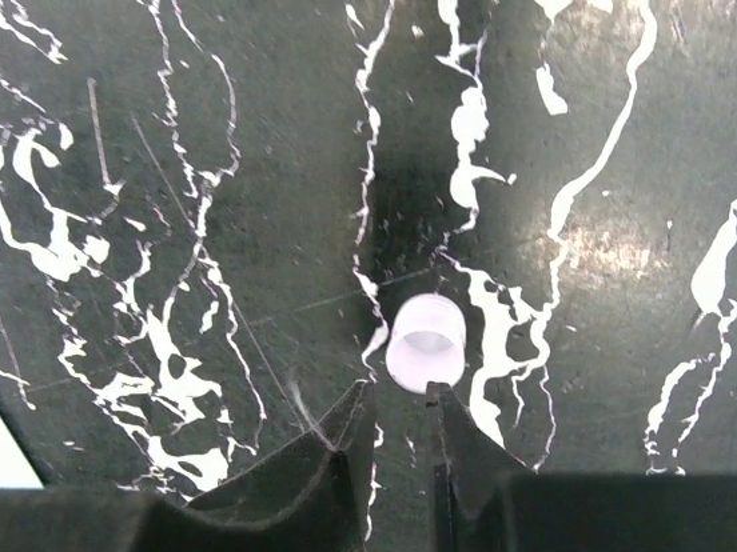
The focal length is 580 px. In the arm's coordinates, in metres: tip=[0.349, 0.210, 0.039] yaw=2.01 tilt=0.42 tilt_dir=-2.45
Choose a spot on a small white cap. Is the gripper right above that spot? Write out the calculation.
Small white cap: at (425, 356)
Where the gripper would land: (403, 373)
Offset right in the picture ≈ 0.005 m
Offset up in the picture ≈ 0.004 m
Picture right, in the arm's axes = (cos(yaw), sin(yaw)) = (cos(2.01), sin(2.01)) = (-0.425, 0.905)
Picture up, in the arm's axes = (-sin(yaw), cos(yaw)) = (-0.905, -0.425)
Move = offset right * picture right + offset up * picture up = 0.005 * (-0.425, 0.905) + 0.004 * (-0.905, -0.425) = (-0.006, 0.003) m
Goal = tip + move = (0.349, 0.210) + (-0.006, 0.003) = (0.343, 0.213) m
Length of the move = sqrt((-0.006)^2 + 0.003^2) = 0.007 m
Lined up (within 0.02 m)? 0.007 < 0.02, so yes
